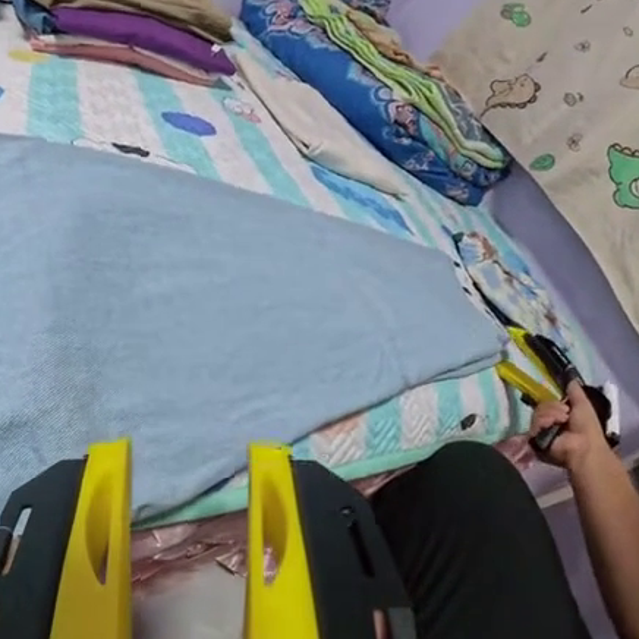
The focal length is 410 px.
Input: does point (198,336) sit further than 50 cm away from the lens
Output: no
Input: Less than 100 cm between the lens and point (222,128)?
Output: yes
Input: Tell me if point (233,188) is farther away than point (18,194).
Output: yes
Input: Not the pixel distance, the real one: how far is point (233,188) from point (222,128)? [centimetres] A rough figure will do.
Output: 26
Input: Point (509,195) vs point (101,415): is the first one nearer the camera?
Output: no
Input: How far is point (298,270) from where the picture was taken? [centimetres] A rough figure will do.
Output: 43
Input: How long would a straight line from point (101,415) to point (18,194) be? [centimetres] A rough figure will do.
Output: 19
